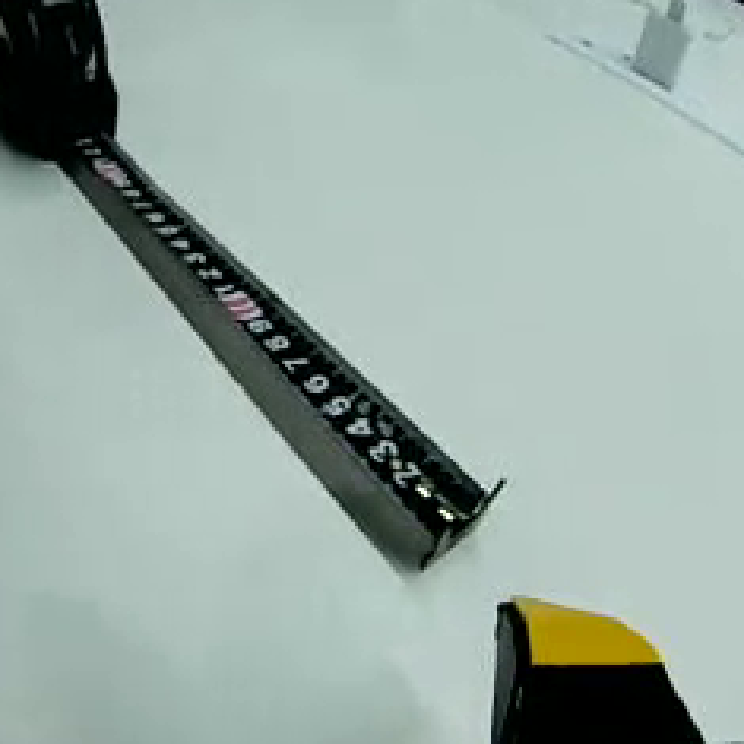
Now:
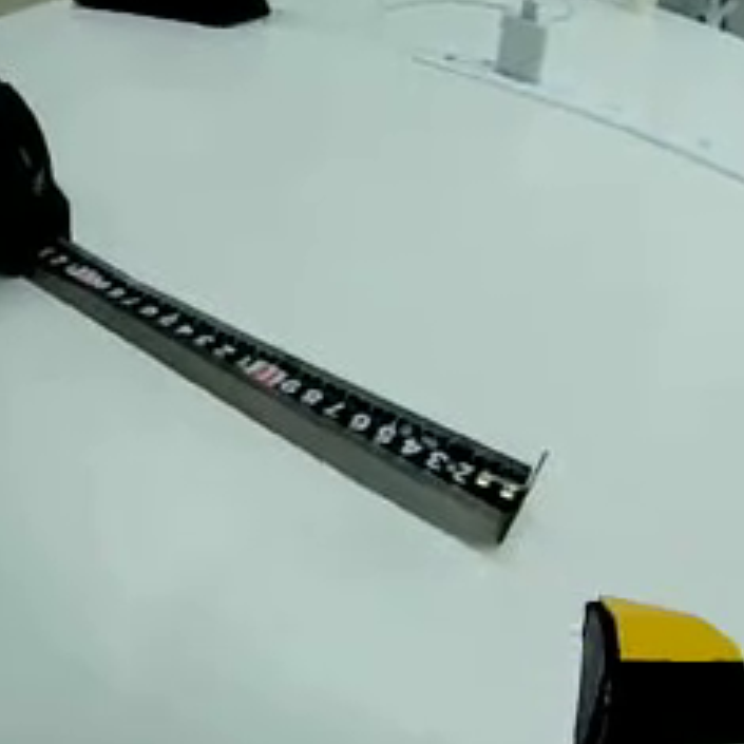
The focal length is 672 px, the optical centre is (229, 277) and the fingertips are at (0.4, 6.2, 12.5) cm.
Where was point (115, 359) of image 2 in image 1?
[110, 259]
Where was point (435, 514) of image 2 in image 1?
[364, 512]
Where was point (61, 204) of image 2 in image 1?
[111, 99]
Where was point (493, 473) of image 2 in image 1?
[439, 486]
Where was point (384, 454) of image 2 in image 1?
[328, 428]
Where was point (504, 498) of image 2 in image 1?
[442, 519]
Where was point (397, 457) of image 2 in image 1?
[340, 435]
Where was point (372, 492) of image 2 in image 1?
[306, 465]
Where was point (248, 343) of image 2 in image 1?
[236, 271]
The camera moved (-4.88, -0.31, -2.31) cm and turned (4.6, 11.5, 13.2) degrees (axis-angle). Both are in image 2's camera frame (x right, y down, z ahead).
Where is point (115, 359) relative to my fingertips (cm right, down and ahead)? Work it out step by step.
Match in image 1: (110, 259)
Lens distortion: small
With the camera's turn undone = (110, 259) rotated by (-4.6, -11.5, -13.2) degrees = (-30, 359)
Parallax in x = -30 - 115 = -145 px
Pixels from centre = -30 - 229 = -259 px
Depth = (focal length * move right - pixels from centre * move ahead) / parallax = (672 * (-4.88) - (-259) * (-2.31)) / (-145) = (-3279.36 - 598.29) / (-145) = -3877.65 / (-145) = 26.7 cm
Right of the camera = (x - centre x) * depth / focal length = (115 - 229) * 26.7 / 672 = -4.5 cm
Down from the camera = (y - centre y) * depth / focal length = (359 - 277) * 26.7 / 672 = 3.3 cm
Offset = (right, down, depth) - fingertips = (-4.5, 3.3, 26.7) - (0.4, 6.2, 12.5) = (-4.9, -2.9, 14.2) cm
Between the fingers? no
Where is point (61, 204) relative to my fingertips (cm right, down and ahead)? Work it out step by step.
Match in image 1: (111, 99)
Lens distortion: small
With the camera's turn undone = (111, 99) rotated by (-4.6, -11.5, -13.2) degrees = (-65, 195)
Parallax in x = -65 - 61 = -126 px
Pixels from centre = -65 - 229 = -294 px
Depth = (focal length * move right - pixels from centre * move ahead) / parallax = (672 * (-4.88) - (-294) * (-2.31)) / (-126) = (-3279.36 - 679.14) / (-126) = -3958.5 / (-126) = 31.4 cm
Right of the camera ≈ -8.1 cm
Down from the camera ≈ -3.5 cm
Offset = (right, down, depth) - fingertips = (-8.1, -3.5, 31.4) - (0.4, 6.2, 12.5) = (-8.5, -9.7, 18.9) cm
Between the fingers? no
